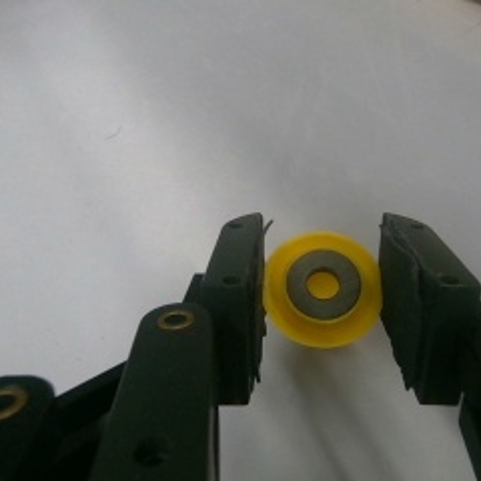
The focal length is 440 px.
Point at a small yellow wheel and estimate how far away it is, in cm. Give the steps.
Location: (321, 299)
Edges: (322, 233), (322, 347)
Apparent size = 347 − 233 = 114 px
Physical size ≈ 2.3 cm
Depth = focal length × physical size ÷ apparent size = 440 × 2.3 ÷ 114 = 8.9 cm
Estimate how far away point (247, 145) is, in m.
0.166
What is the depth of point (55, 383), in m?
0.121
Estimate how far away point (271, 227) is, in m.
0.147
